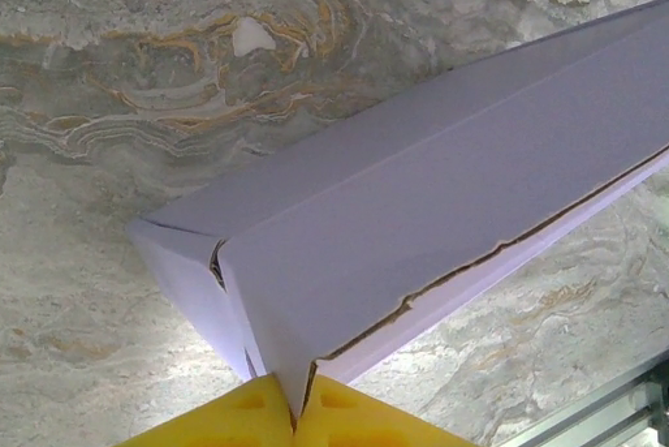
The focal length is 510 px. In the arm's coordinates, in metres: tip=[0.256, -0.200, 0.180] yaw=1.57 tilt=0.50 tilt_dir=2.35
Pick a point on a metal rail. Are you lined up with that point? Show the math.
Metal rail: at (609, 428)
Spot straight below the gripper: (165, 254)
Gap right in the picture ≈ 0.331 m
Gap up in the picture ≈ -0.160 m
Picture right, in the arm's axes = (cos(yaw), sin(yaw)) = (cos(1.57), sin(1.57)) = (0.001, 1.000)
Picture up, in the arm's axes = (-sin(yaw), cos(yaw)) = (-1.000, 0.001)
Move = gap right × picture right + gap up × picture up = 0.331 × (0.001, 1.000) + (-0.160) × (-1.000, 0.001) = (0.160, 0.331) m
Target = tip + move = (0.256, -0.200) + (0.160, 0.331) = (0.416, 0.131) m
Length of the move = √(0.160² + 0.331²) = 0.368 m
Lined up (within 0.02 m)? 0.368 ≥ 0.02, so no
